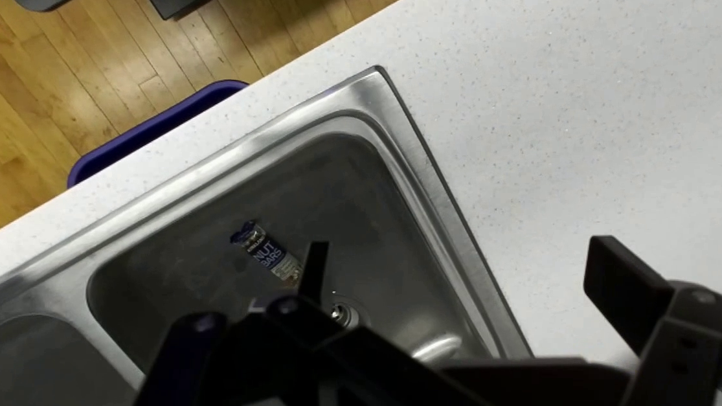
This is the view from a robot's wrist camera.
What's the camera depth reading for the wooden floor @ x=49, y=98? In m, please.
Answer:
1.231 m or so.
How far does the camera sit from the spot at pixel x=394, y=25? In m, please.
Answer:
Roughly 0.474 m from the viewpoint.
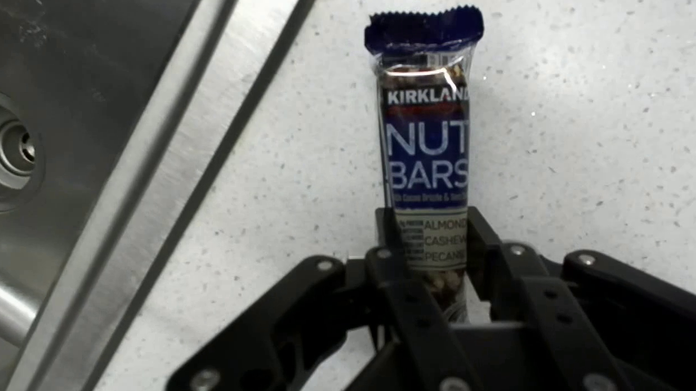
What's the camera depth reading for the dark blue wrapped nut bar @ x=428, y=155? In m, please.
Answer:
0.144 m or so.
How far does the camera sit from the spot at pixel x=436, y=346? In m, please.
Answer:
Roughly 0.080 m from the viewpoint.
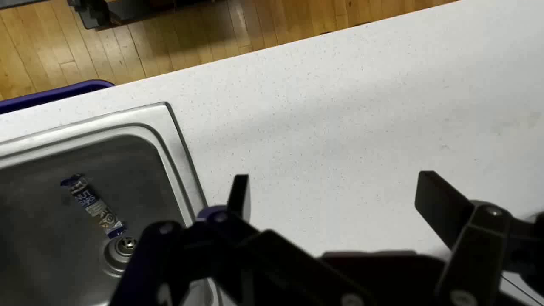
What's the camera depth reading for the spot at pixel x=168, y=175? In m, please.
Answer:
0.560 m or so.
How far does the camera sit from the spot at pixel x=364, y=143? In m, please.
Answer:
Roughly 0.633 m from the viewpoint.
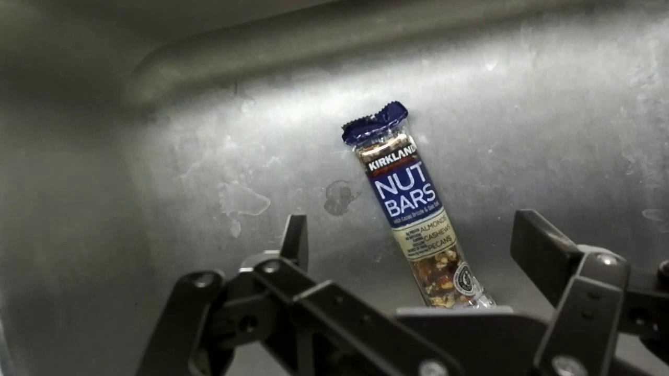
What's the camera depth reading for the spot at pixel x=4, y=234? In m, please.
Answer:
0.157 m or so.
How far does the camera sit from the spot at pixel x=143, y=86? In m, please.
Answer:
Roughly 0.234 m from the viewpoint.
